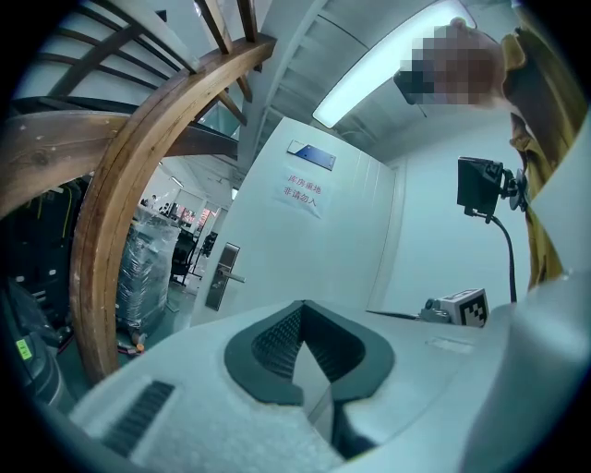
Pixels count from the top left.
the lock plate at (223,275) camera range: 59 centimeters.
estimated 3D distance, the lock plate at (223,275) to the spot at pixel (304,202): 54 centimeters.
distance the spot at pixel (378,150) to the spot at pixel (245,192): 127 centimeters.
